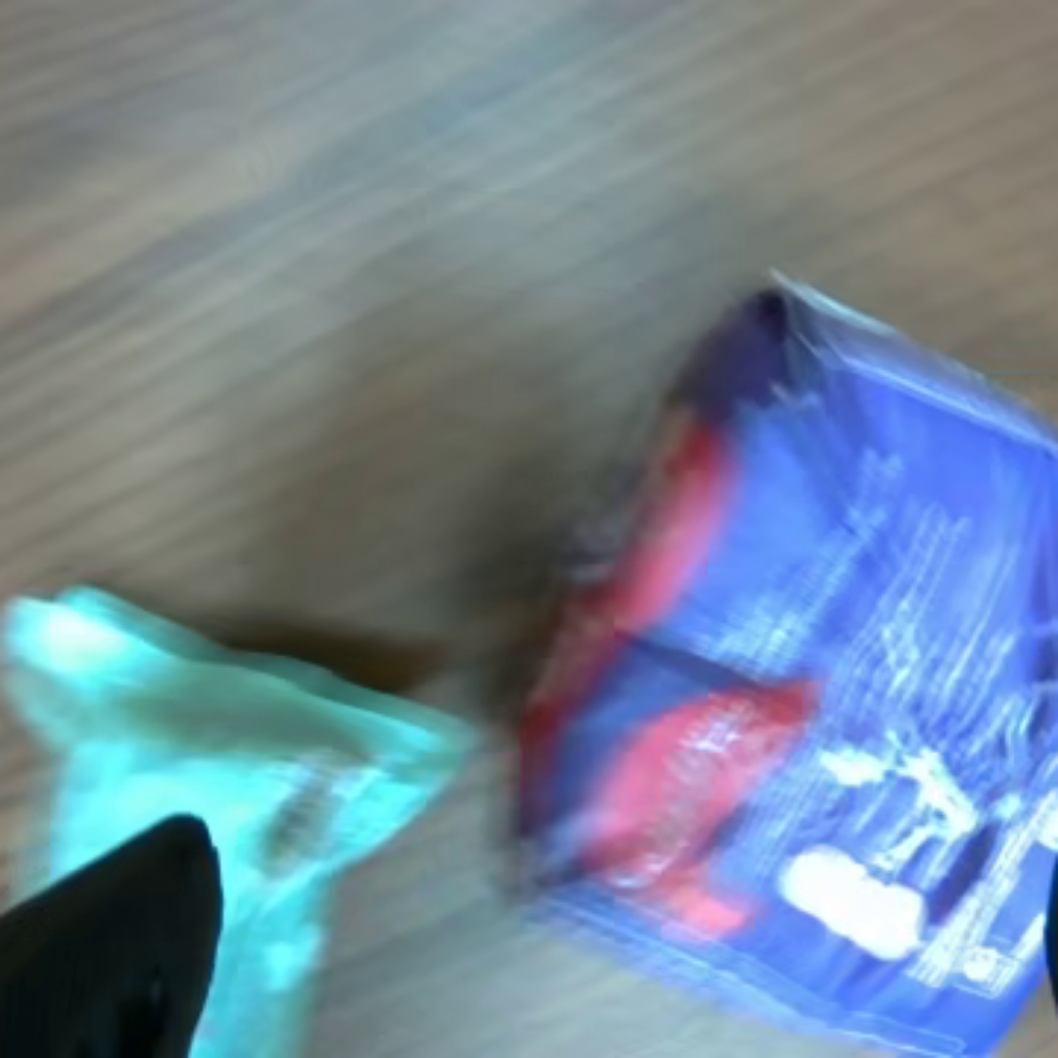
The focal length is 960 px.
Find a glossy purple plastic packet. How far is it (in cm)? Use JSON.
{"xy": [897, 636], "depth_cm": 17.9}
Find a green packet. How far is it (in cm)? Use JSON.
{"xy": [213, 733], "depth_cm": 18.9}
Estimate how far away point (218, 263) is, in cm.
19.9
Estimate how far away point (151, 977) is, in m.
0.083
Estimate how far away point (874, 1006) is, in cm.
19.6
